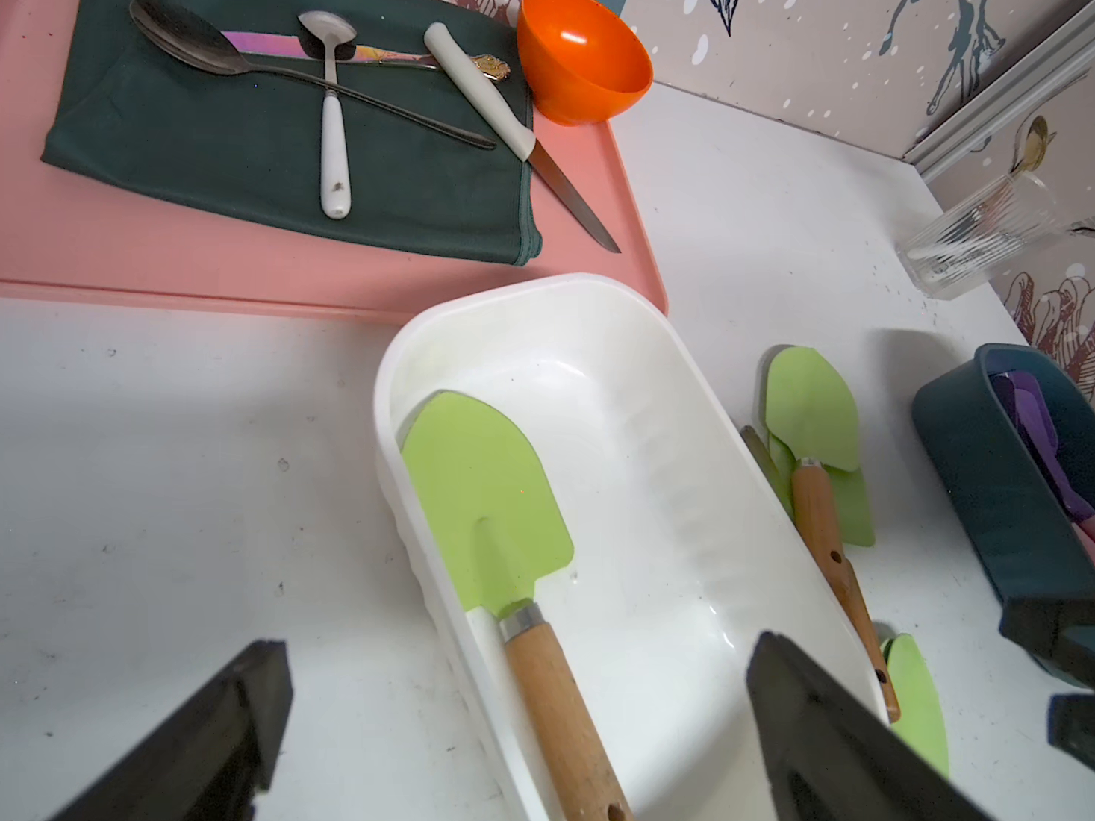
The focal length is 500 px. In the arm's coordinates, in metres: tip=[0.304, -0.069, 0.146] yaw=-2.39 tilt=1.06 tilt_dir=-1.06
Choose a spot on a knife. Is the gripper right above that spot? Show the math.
Knife: at (478, 89)
Where the gripper would land: (389, 679)
Offset right in the image ≈ 0.012 m
Offset up in the image ≈ 0.342 m
Image right, in the arm's axes = (cos(yaw), sin(yaw)) = (cos(-2.39), sin(-2.39)) = (-0.731, -0.683)
Image up, in the arm's axes = (-sin(yaw), cos(yaw)) = (0.683, -0.731)
Move = offset right * image right + offset up * image up = 0.012 * (-0.731, -0.683) + 0.342 * (0.683, -0.731) = (0.225, -0.258) m
Goal = tip + move = (0.304, -0.069) + (0.225, -0.258) = (0.529, -0.327) m
Length of the move = sqrt(0.225^2 + (-0.258)^2) = 0.342 m
Lined up (within 0.02 m)? 0.342 >= 0.02, so no
